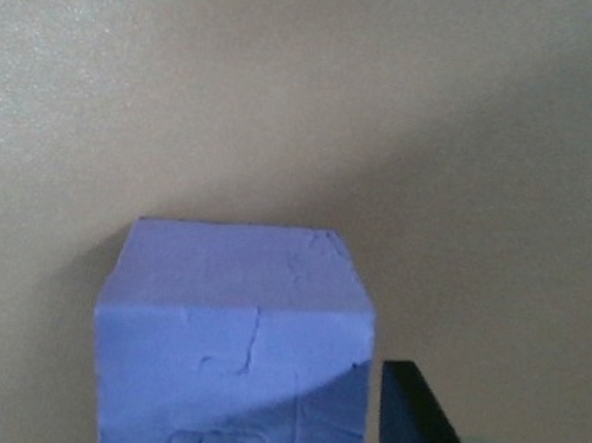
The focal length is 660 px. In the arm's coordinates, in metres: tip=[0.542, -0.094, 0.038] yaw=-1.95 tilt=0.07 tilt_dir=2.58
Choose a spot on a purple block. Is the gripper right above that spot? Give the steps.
Purple block: at (234, 401)
Where the gripper would land: (189, 393)
Gap right in the picture ≈ 0.012 m
Gap up in the picture ≈ 0.007 m
Picture right, in the arm's axes = (cos(yaw), sin(yaw)) = (cos(-1.95), sin(-1.95)) = (-0.370, -0.929)
Picture up, in the arm's axes = (-sin(yaw), cos(yaw)) = (0.929, -0.370)
Move = gap right · picture right + gap up · picture up = 0.012 · (-0.370, -0.929) + 0.007 · (0.929, -0.370) = (0.002, -0.014) m
Target = tip + move = (0.542, -0.094) + (0.002, -0.014) = (0.544, -0.108) m
Length of the move = √(0.002² + (-0.014)²) = 0.014 m
Lined up (within 0.02 m)? 0.014 < 0.02, so yes
